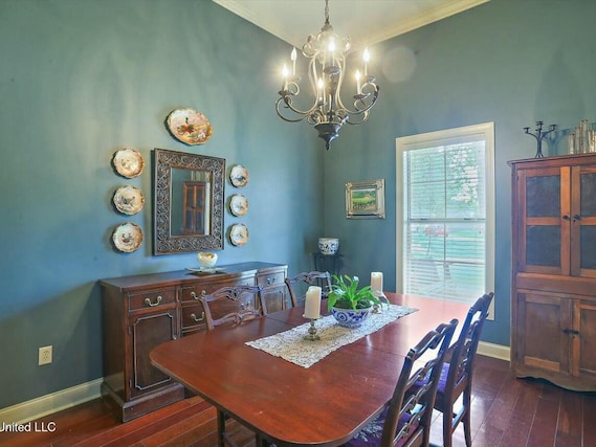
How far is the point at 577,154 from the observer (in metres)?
2.51

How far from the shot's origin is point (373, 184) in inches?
160

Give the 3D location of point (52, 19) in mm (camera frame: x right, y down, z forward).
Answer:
(-1715, -1429, 2340)

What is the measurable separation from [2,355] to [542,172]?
4.10 m

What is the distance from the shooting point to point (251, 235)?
12.1ft

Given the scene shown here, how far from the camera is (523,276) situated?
9.03 ft

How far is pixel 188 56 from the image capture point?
3.08 m

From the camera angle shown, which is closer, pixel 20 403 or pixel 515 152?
pixel 20 403

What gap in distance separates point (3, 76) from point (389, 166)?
350cm

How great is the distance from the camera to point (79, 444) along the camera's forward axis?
200 cm

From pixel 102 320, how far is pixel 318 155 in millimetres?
3154

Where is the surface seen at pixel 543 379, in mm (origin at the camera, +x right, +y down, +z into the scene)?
(2032, 1293, 2740)

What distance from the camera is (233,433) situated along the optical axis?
208cm

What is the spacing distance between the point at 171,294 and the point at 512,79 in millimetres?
3598

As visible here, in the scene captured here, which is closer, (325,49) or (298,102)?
(325,49)

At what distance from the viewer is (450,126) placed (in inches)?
137

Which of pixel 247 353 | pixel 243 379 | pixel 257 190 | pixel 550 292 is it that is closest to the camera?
pixel 243 379

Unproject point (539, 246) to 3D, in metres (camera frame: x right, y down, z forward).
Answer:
(1.98, 0.19, 2.70)

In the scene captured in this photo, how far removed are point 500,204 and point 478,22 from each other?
1.85 meters

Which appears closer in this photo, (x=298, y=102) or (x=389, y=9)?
(x=389, y=9)

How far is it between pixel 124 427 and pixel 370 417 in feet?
6.27

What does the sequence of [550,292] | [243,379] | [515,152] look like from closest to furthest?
1. [243,379]
2. [550,292]
3. [515,152]

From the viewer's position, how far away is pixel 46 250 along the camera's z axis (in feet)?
7.63
